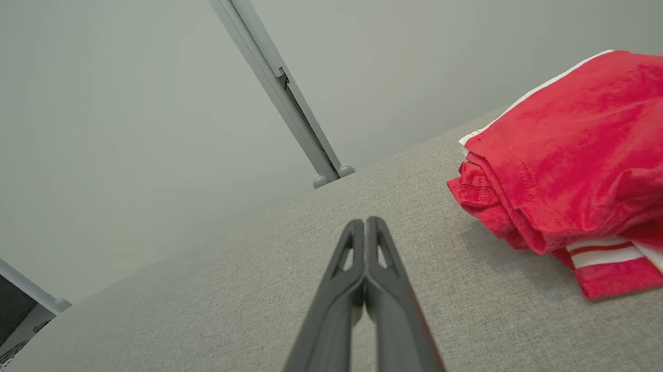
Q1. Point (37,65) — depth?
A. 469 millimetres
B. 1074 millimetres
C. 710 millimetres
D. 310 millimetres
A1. C

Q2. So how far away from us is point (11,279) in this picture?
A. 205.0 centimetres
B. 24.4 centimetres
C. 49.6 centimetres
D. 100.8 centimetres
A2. D

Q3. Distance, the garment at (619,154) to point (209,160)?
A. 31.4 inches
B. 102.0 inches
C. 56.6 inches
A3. A

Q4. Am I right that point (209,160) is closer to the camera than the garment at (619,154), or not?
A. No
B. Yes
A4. A

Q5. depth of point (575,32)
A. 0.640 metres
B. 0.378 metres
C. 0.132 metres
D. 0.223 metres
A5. A

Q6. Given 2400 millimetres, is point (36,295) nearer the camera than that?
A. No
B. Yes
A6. B

